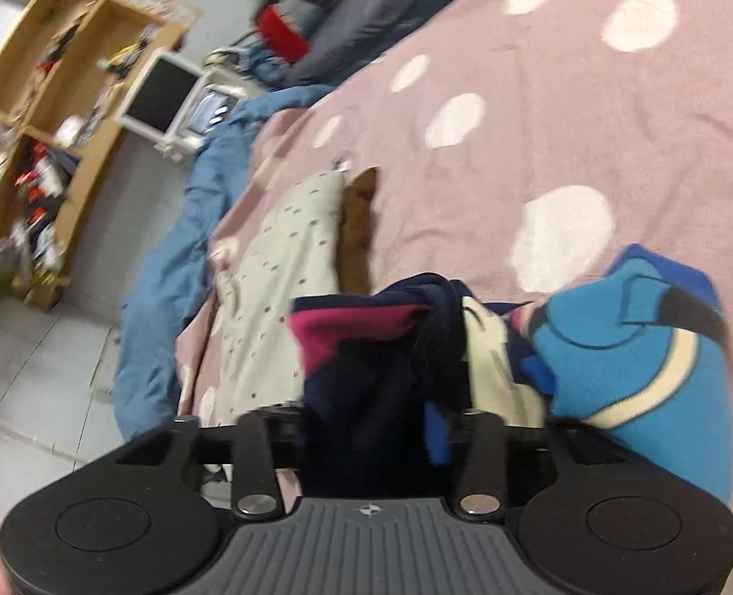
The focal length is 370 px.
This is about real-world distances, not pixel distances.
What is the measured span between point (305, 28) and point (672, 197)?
2.22m

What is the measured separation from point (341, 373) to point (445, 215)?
18.4 centimetres

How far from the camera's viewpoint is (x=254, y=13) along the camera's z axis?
1.41 meters

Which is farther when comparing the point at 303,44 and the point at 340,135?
the point at 303,44

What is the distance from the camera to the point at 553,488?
0.187 feet

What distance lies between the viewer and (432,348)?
128 mm

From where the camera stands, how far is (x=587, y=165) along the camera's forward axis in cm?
17.7

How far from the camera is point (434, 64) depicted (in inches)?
15.24

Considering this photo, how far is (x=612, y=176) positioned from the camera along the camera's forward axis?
0.16 meters

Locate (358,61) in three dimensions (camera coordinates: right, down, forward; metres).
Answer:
(-0.032, -0.847, 1.164)

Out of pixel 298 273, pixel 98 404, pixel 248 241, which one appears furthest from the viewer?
pixel 98 404

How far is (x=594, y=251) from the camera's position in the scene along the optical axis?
15.9 centimetres

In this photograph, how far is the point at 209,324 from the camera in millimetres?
644

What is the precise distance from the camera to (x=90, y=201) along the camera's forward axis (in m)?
1.34

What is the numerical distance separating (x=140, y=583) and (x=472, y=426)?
80mm

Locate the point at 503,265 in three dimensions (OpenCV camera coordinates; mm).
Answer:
(79, -18, 207)

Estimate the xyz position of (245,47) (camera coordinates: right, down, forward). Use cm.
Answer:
(-70.1, -144.7, 175.4)

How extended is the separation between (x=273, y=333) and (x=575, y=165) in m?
0.25

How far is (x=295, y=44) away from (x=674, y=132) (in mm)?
1829

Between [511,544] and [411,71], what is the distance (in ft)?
1.69

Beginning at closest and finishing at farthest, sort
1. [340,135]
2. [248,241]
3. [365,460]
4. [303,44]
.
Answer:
[365,460]
[340,135]
[248,241]
[303,44]

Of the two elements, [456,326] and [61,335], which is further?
[61,335]

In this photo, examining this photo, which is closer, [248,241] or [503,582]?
[503,582]
